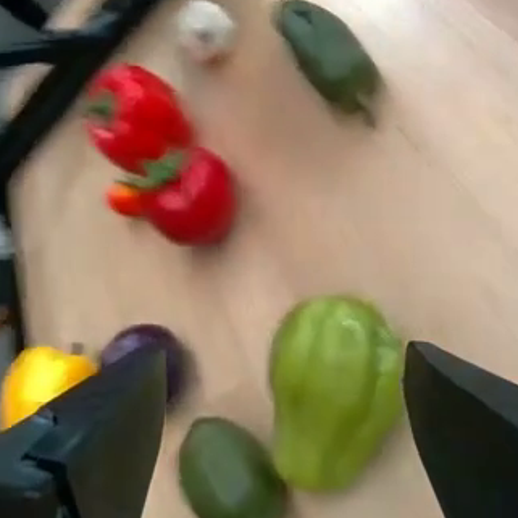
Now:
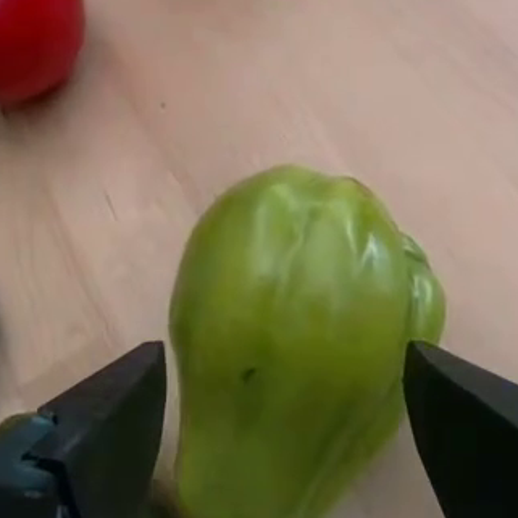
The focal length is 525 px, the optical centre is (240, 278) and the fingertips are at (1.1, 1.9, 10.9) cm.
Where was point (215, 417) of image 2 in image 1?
[286, 423]
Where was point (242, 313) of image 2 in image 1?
[294, 371]
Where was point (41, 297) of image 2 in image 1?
[217, 355]
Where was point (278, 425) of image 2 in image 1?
[315, 425]
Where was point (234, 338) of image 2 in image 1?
[291, 381]
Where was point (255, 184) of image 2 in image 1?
[301, 302]
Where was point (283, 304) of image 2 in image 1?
[310, 364]
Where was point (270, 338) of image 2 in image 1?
[305, 380]
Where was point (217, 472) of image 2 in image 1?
[289, 447]
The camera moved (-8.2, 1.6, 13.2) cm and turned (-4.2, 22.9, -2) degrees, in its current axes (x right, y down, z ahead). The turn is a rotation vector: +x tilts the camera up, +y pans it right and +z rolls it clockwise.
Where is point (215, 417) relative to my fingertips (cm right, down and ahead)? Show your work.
Same point in image 1: (286, 423)
Lens distortion: small
Corrected for the turn = (286, 423) rotated by (4.2, -22.9, 2) degrees = (67, 386)
Shift in x = 67 - 215 = -148 px
Pixels from centre = 67 - 240 = -173 px
Depth = (focal length * move right - pixels from centre * move ahead) / shift = (525 * (-8.2) - (-173) * 13.2) / (-148) = (-4305 - (-2283.6)) / (-148) = -2021.4 / (-148) = 13.7 cm
Right of the camera = (x - centre x) * depth / focal length = (215 - 240) * 13.7 / 525 = -0.7 cm
Down from the camera = (y - centre y) * depth / focal length = (417 - 278) * 13.7 / 525 = 3.6 cm
Offset = (right, down, depth) - fingertips = (-0.7, 3.6, 13.7) - (1.1, 1.9, 10.9) = (-1.8, 1.7, 2.8) cm
Between the fingers? no
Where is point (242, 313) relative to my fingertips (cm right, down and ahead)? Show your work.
Same point in image 1: (294, 371)
Lens distortion: small
Corrected for the turn = (294, 371) rotated by (4.2, -22.9, 2) degrees = (77, 332)
Shift in x = 77 - 242 = -165 px
Pixels from centre = 77 - 240 = -163 px
Depth = (focal length * move right - pixels from centre * move ahead) / shift = (525 * (-8.2) - (-163) * 13.2) / (-165) = (-4305 - (-2151.6)) / (-165) = -2153.4 / (-165) = 13.1 cm
Right of the camera = (x - centre x) * depth / focal length = (242 - 240) * 13.1 / 525 = 0.0 cm
Down from the camera = (y - centre y) * depth / focal length = (313 - 278) * 13.1 / 525 = 0.9 cm
Offset = (right, down, depth) - fingertips = (0.0, 0.9, 13.1) - (1.1, 1.9, 10.9) = (-1.1, -1.0, 2.2) cm
Between the fingers? no
